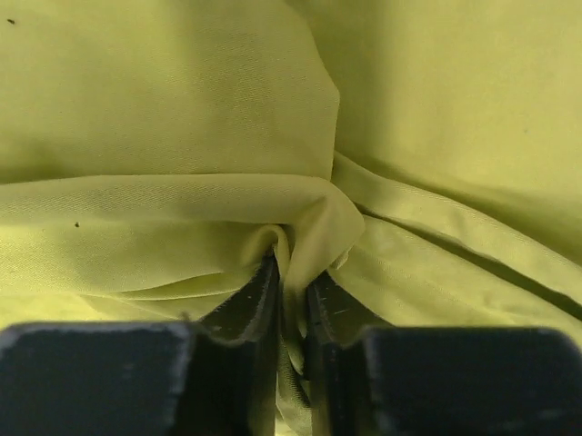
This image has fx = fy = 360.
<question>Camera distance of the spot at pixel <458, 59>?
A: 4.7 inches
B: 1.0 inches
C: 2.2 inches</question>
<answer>A</answer>
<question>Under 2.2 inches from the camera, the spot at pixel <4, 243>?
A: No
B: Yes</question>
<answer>A</answer>
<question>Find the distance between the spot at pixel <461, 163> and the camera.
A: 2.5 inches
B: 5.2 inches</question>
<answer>B</answer>
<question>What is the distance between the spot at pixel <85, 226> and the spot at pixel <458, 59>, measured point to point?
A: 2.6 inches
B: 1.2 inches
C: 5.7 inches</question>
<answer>C</answer>
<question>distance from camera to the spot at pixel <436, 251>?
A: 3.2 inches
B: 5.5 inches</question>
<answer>B</answer>
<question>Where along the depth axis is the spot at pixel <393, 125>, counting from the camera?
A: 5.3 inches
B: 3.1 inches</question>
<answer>A</answer>
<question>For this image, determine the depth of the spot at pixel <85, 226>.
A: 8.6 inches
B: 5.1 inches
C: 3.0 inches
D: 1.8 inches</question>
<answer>B</answer>
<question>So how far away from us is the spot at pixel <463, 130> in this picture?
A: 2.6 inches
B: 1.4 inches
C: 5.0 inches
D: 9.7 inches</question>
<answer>C</answer>
